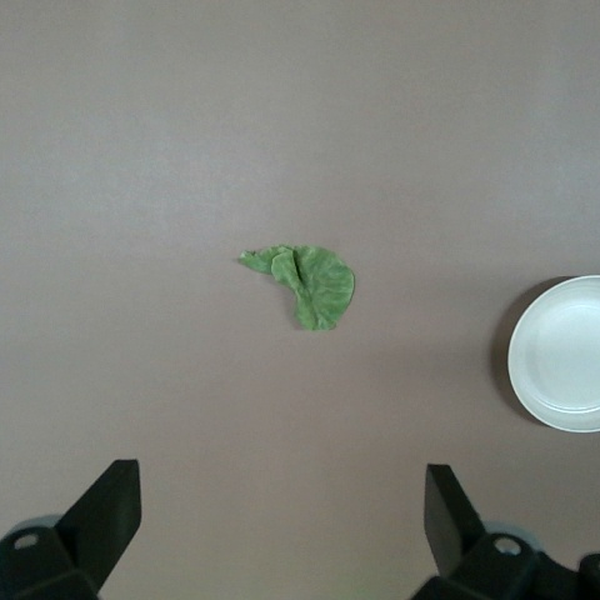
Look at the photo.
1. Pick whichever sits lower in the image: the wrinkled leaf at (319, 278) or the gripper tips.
In the image, the gripper tips appear lower than the wrinkled leaf at (319, 278).
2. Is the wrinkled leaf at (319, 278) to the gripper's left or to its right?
right
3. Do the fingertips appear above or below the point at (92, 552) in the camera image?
The fingertips appear above the point at (92, 552) in the camera image.
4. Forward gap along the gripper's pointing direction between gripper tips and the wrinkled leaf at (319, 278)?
Still 44.5 cm.
